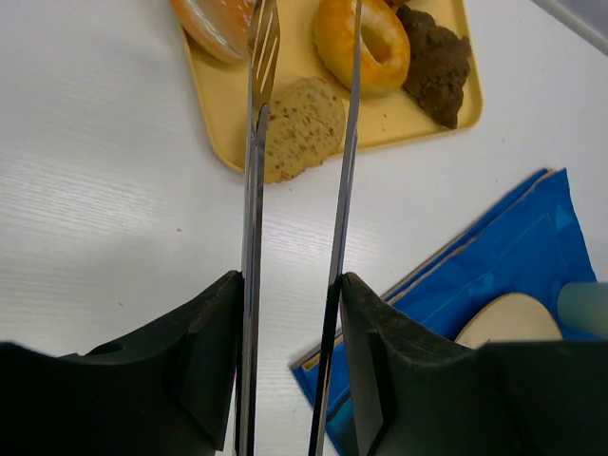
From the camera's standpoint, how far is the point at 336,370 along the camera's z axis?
0.326 meters

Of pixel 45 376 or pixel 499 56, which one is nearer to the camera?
pixel 45 376

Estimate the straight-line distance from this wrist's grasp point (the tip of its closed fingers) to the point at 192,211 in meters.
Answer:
0.160

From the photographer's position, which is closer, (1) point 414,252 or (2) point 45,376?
(2) point 45,376

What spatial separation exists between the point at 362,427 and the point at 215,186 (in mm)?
228

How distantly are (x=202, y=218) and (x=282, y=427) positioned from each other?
18.7 centimetres

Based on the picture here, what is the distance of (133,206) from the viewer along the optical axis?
0.873ft

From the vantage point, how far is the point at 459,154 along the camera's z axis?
40.4 cm

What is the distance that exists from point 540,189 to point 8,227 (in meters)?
0.528

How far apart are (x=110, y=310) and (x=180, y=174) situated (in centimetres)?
10.9

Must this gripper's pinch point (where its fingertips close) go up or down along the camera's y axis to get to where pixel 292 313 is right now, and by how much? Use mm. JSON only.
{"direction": "down", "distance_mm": 52}

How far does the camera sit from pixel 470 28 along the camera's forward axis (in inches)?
16.36

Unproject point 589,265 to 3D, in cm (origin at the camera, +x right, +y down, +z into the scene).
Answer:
(37.7, 4.3, 49.0)

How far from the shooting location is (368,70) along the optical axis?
0.308 meters

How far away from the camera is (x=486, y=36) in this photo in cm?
42.7

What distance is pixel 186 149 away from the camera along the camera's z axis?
0.282 metres

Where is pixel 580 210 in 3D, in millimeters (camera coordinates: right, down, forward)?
(373, -31, 500)

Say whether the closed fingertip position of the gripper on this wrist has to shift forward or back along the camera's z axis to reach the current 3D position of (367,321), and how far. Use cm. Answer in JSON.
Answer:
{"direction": "back", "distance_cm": 5.7}

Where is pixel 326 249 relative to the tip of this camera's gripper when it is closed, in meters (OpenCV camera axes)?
(0.023, -0.002, 0.183)

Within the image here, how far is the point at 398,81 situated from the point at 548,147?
27.3 centimetres

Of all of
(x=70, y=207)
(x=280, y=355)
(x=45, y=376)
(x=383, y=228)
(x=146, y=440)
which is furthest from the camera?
(x=383, y=228)

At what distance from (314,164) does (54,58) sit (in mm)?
194

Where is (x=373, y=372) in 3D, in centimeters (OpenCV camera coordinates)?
(1.5, 3.1, 8.2)

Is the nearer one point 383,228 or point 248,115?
point 248,115

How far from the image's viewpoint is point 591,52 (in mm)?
518

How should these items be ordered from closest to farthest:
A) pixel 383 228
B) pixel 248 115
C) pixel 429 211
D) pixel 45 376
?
pixel 45 376 < pixel 248 115 < pixel 383 228 < pixel 429 211

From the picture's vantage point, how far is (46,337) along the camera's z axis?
24.3 cm
